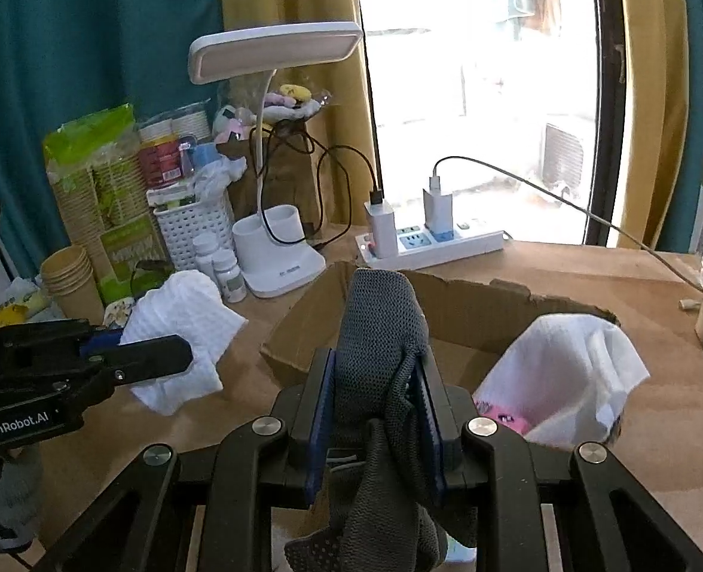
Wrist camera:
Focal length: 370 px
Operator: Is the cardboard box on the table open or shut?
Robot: The cardboard box is open at the top.
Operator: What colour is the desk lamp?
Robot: White
Operator: Let me know the depth of the surface at column 457, row 299. Give it in mm.
Robot: around 305 mm
Operator: Give me the range from the camera to the tan wooden tabletop at pixel column 646, row 437. Give it in mm.
Robot: around 201 mm
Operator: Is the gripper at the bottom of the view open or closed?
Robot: It is closed around a dark grey fabric item.
